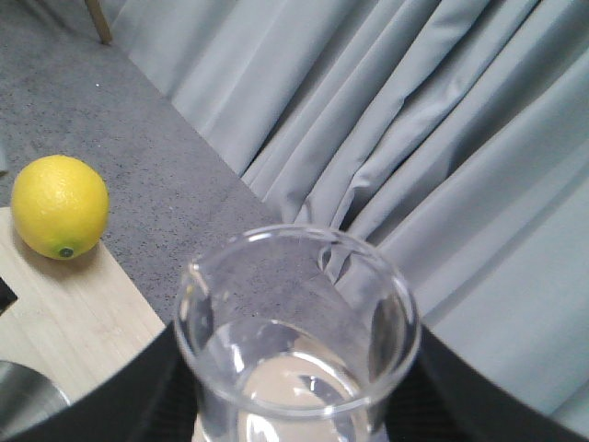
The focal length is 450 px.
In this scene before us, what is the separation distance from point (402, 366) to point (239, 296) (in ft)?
0.138

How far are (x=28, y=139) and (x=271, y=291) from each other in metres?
0.448

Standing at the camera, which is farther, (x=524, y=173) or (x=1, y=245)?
(x=524, y=173)

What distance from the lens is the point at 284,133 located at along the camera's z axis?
68.5 centimetres

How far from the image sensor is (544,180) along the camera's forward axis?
0.557 m

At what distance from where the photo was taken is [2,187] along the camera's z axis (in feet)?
1.265

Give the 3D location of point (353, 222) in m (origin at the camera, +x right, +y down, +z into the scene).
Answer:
(0.079, 0.016, 0.632)

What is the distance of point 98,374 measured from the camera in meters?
0.298

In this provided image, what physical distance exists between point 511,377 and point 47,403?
1.829 feet

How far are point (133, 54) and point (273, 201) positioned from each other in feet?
1.234

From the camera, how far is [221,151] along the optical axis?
29.04 inches

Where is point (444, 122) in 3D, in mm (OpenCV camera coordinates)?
(180, -109, 554)

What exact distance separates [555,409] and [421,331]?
1.912ft

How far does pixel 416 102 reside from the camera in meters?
0.572

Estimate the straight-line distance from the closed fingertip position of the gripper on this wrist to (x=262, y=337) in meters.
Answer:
0.010

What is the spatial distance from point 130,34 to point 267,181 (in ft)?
1.216

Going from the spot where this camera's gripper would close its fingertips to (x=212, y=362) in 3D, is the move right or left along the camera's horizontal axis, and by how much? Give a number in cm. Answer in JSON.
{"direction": "left", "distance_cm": 2.1}

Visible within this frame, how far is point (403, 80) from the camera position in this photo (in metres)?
0.567

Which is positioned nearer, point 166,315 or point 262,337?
point 262,337

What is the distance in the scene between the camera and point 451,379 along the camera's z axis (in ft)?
0.256

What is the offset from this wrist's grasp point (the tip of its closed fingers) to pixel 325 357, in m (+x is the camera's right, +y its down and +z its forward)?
(0.007, 0.008, 0.004)

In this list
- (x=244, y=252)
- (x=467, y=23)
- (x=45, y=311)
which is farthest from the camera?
(x=467, y=23)

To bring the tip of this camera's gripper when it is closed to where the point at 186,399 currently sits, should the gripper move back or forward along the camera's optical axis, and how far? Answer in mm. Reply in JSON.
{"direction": "back", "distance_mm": 27}

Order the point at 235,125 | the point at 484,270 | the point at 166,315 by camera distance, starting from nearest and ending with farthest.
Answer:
the point at 166,315, the point at 484,270, the point at 235,125

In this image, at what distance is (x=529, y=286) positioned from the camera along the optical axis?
1.868ft

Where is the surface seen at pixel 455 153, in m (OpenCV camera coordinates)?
(0.196, -0.072, 0.564)

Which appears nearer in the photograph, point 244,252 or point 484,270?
point 244,252
